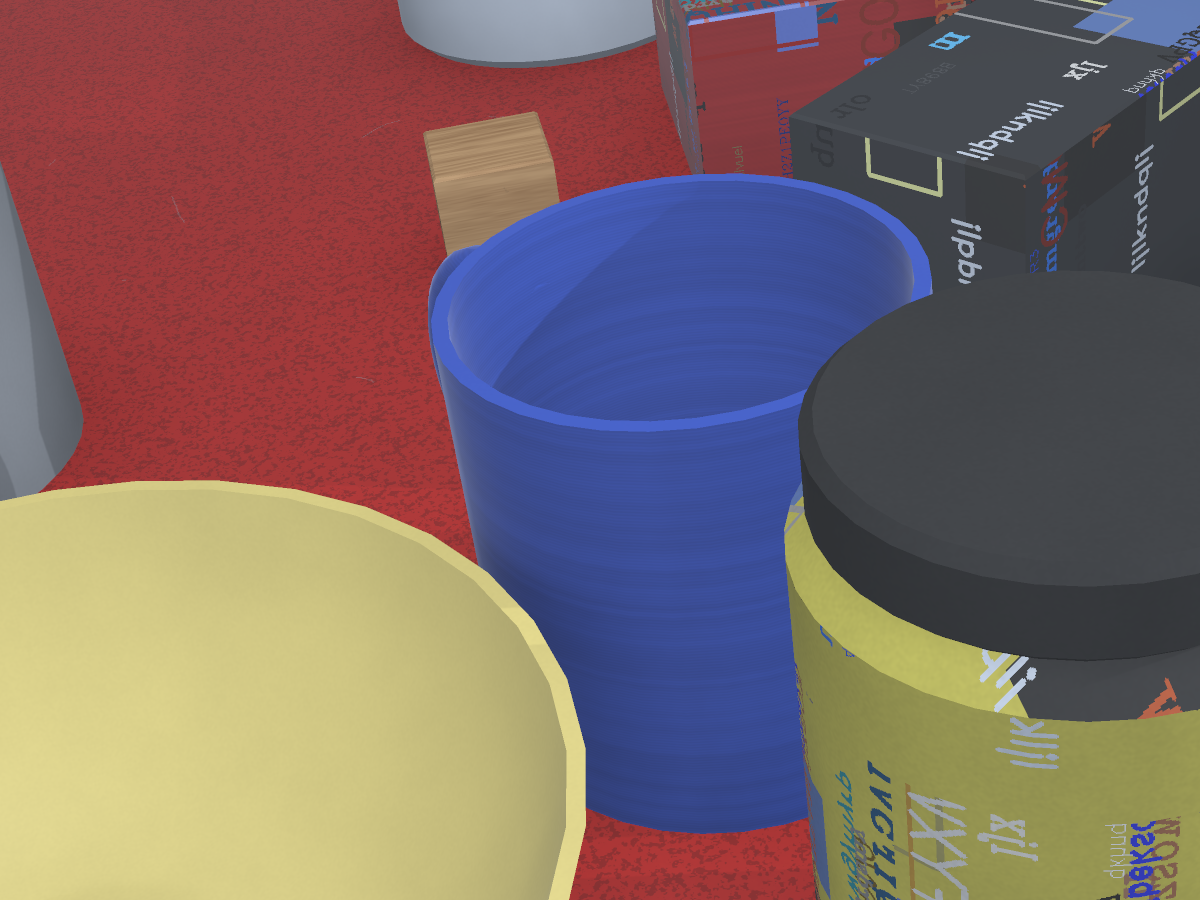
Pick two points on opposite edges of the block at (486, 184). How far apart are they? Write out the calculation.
Real size ≈ 3.3 cm
Edge pixels: (435, 194), (554, 171)
Size in pixels = √((554 - 435)² + (194 - 171)²) = 121 px
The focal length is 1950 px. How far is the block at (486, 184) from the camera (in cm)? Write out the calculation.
Depth = focal length · real size / size in pixels = 1950 · 3.3 / 121 = 53.2 cm
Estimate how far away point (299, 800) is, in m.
0.37
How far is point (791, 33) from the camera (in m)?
0.53
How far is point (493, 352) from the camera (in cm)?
37.9
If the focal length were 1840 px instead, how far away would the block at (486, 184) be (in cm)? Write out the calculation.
Depth = focal length · real size / size in pixels = 1840 · 3.3 / 121 = 50.2 cm
